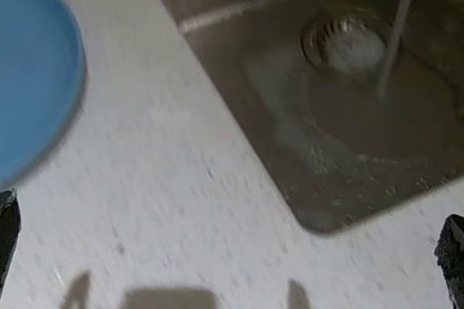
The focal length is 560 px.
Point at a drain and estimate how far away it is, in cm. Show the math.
Location: (345, 35)
Endpoints: (304, 31), (385, 48)
Size in the image = √((385 - 304)² + (48 - 31)²) = 83 px
Physical size ≈ 10.0 cm
Distance = focal length · physical size / size in the image = 560 · 10.0 / 83 = 67.5 cm
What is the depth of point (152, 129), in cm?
35.1
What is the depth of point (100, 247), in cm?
31.5
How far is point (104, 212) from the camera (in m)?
0.325
